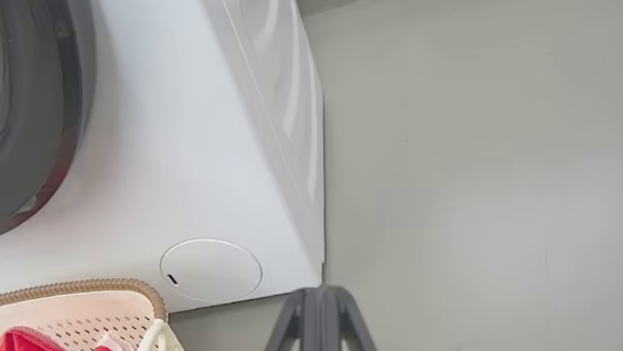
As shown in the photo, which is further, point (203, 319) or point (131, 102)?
point (203, 319)

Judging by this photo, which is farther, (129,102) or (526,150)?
(526,150)

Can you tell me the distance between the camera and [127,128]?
47.4cm

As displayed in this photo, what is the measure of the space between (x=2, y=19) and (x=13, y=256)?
29.1 cm

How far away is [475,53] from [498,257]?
18.26 inches

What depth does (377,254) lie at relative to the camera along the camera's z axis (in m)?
0.66

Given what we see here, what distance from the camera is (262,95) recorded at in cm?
52.4

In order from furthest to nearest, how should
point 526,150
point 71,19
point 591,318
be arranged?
1. point 526,150
2. point 591,318
3. point 71,19

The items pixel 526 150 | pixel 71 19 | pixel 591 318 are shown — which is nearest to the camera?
pixel 71 19

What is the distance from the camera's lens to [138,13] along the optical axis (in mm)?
412

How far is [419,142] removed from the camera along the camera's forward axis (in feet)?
2.68

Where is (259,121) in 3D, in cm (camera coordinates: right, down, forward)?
(-4.7, -4.6, 49.5)

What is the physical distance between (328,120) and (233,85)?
47.9 centimetres

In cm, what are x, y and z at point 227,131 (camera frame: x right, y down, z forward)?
(-7.3, -3.6, 47.7)

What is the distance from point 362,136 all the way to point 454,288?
1.119 feet

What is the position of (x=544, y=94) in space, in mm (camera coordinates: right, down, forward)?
(337, -115, 817)

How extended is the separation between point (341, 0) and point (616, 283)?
883 mm

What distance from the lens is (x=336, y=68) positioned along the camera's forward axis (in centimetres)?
106.0

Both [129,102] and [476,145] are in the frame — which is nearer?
[129,102]

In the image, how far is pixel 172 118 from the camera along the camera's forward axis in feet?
1.53

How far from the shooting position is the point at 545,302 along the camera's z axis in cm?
54.5

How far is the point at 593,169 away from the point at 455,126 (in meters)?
0.21

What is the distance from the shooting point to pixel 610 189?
642mm
